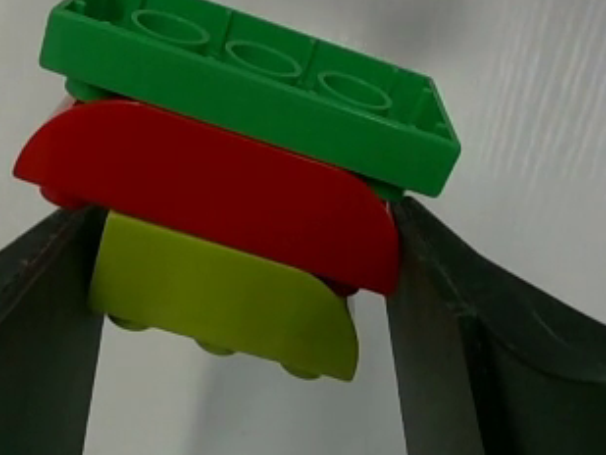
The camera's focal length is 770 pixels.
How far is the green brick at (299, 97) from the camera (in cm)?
11.6
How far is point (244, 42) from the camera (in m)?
0.136
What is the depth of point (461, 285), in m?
0.096
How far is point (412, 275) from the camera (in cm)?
11.5
